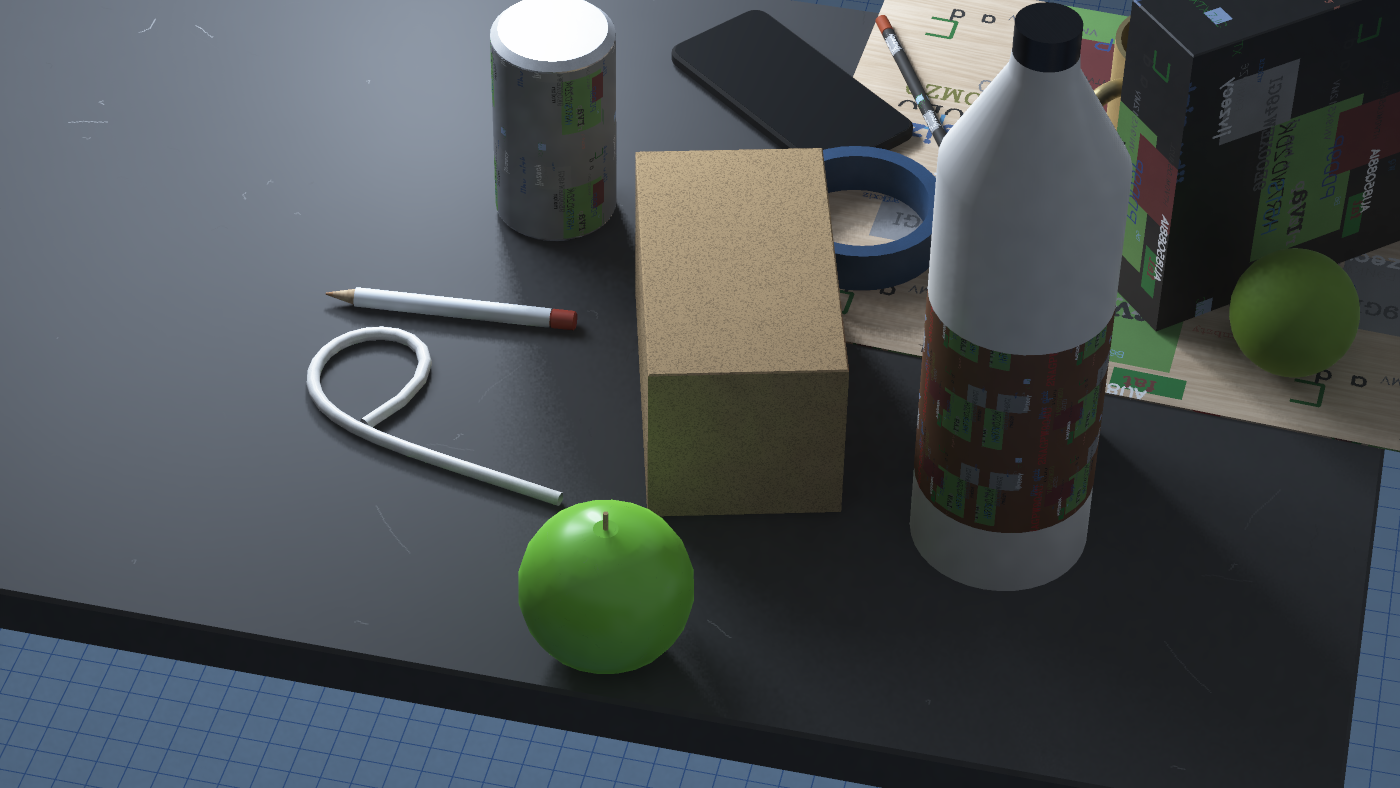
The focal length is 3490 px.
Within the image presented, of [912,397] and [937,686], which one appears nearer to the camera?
[937,686]

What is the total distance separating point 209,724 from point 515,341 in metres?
1.148

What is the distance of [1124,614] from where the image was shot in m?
1.692

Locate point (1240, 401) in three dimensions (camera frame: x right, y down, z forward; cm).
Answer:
(27.9, 0.4, 180.3)

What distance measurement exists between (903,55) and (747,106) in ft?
0.338

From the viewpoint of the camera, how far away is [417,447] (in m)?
1.761

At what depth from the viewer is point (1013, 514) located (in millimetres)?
1666

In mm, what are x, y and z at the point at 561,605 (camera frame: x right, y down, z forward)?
(-64, 98, 1612)

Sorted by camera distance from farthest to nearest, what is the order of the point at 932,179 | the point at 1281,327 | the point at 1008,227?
the point at 932,179 → the point at 1281,327 → the point at 1008,227

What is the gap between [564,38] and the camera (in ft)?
5.981

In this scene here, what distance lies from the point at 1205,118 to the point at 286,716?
53.51 inches

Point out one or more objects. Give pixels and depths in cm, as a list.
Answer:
- pen (458, 308): 183.7 cm
- box (739, 333): 169.2 cm

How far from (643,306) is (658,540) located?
0.145 m

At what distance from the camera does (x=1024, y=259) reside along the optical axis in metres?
1.558

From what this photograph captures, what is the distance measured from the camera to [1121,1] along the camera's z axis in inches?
143.83

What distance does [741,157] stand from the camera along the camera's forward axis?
5.879 feet

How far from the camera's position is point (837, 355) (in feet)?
5.516

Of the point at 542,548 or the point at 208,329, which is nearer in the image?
the point at 542,548
